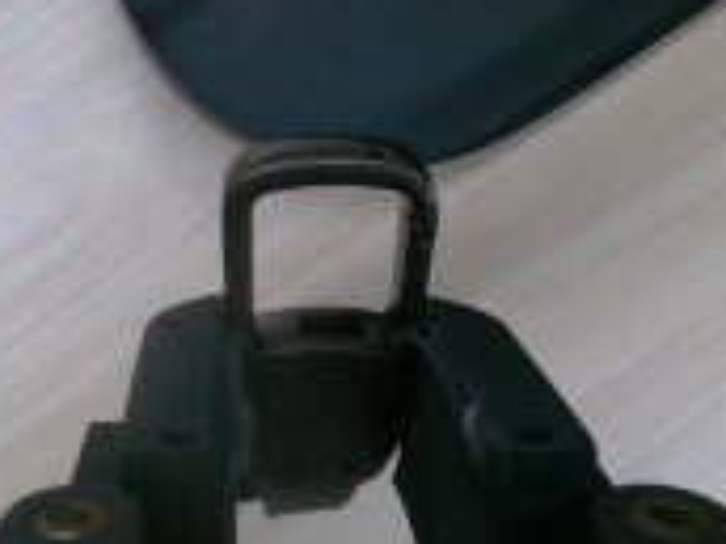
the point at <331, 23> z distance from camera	272 mm
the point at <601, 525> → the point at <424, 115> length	218 mm
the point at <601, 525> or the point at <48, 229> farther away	The point at <48, 229>
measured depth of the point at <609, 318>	298 mm
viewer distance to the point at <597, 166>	293 mm
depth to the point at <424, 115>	281 mm
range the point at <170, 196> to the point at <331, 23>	69 mm
